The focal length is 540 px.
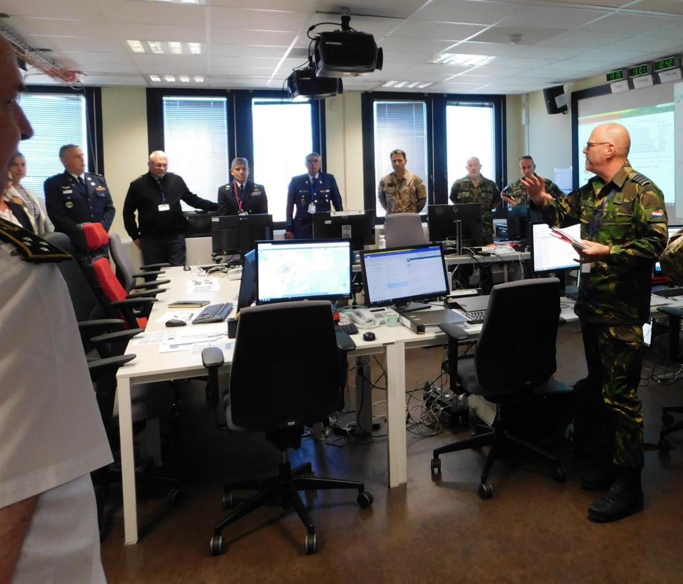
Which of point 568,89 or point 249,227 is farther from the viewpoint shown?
point 568,89

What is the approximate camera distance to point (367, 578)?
6.48 ft

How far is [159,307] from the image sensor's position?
3.52 meters

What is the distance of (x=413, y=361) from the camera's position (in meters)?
4.56

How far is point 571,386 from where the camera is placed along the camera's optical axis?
3.02 metres

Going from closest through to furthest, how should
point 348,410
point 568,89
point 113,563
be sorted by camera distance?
point 113,563 < point 348,410 < point 568,89

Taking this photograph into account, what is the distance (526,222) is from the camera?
4.92 meters

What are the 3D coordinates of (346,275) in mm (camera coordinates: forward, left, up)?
(3096, -28, 95)

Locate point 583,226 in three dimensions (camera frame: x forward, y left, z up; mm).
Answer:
(2568, -1150, 311)

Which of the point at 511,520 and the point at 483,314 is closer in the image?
the point at 511,520

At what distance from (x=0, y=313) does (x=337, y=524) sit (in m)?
2.04

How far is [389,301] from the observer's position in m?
3.05

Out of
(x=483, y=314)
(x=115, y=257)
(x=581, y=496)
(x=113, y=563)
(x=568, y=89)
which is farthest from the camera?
(x=568, y=89)

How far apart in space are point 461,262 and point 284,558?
10.1ft

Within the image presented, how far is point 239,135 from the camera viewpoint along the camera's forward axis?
750 cm

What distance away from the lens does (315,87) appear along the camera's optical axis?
219 inches

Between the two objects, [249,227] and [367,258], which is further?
[249,227]

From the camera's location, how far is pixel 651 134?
649 centimetres

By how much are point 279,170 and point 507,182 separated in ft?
12.4

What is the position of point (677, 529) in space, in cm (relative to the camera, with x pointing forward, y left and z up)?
(220, -137, -97)

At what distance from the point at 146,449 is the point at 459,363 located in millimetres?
1687

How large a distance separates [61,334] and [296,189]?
6.13 meters

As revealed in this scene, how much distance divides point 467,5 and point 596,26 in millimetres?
1538
